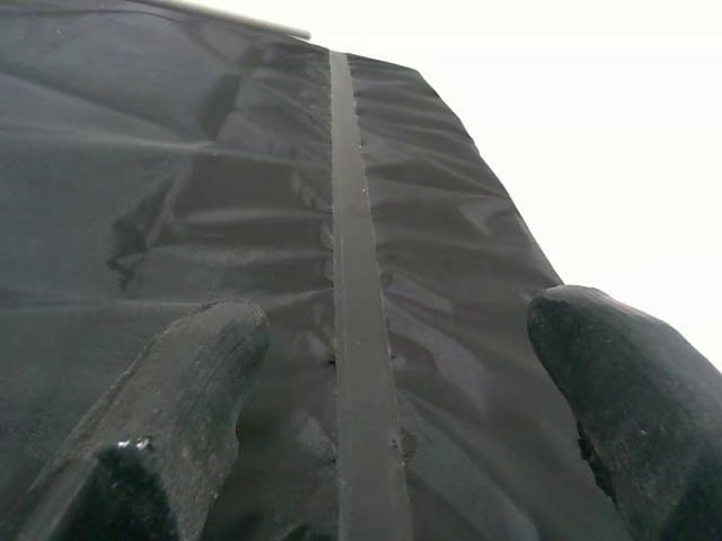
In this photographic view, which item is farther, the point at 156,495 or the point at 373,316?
the point at 373,316

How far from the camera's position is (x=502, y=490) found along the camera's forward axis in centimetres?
11.6

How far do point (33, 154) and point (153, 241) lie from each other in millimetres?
59

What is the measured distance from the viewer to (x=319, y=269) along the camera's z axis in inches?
6.48

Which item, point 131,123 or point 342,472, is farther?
point 131,123

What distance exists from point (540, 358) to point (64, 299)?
0.133 m

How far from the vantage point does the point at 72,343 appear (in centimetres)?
12.5

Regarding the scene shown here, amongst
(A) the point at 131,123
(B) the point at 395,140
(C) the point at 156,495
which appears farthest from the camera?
(B) the point at 395,140

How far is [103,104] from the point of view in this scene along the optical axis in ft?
0.716

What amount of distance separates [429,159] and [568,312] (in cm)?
20.6

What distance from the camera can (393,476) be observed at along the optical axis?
11.3 centimetres

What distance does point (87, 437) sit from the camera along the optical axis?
0.185ft

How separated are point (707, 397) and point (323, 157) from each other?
8.03 inches

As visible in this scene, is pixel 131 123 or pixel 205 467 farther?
pixel 131 123

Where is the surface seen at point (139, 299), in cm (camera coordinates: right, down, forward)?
(-6.9, 1.0, 14.2)

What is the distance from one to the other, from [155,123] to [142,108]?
15mm

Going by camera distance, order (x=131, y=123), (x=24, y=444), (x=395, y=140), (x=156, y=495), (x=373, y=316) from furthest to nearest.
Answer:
(x=395, y=140) > (x=131, y=123) > (x=373, y=316) > (x=24, y=444) > (x=156, y=495)

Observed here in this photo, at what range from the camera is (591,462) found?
0.080 m

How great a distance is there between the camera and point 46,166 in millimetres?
167

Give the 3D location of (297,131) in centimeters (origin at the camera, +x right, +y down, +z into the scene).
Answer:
(-3.6, -7.6, 25.8)

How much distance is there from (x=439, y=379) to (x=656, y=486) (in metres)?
0.077

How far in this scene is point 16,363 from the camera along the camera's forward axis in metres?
0.116

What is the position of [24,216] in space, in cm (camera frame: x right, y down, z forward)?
(-11.1, -1.6, 15.0)
